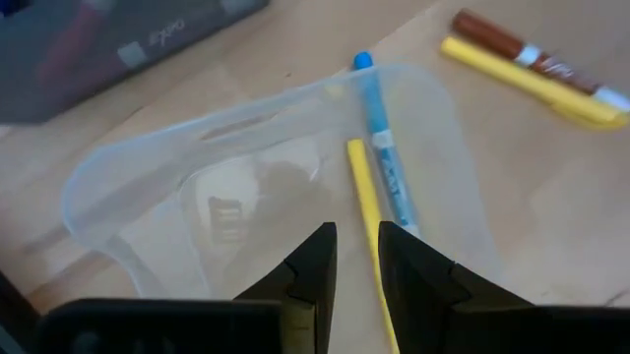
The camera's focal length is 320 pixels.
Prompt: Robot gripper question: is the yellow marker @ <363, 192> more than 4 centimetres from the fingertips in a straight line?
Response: Yes

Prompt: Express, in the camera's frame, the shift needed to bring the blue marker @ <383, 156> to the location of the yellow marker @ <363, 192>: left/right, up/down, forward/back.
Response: Left 1.2 centimetres, then down 2.1 centimetres, then forward 0.1 centimetres

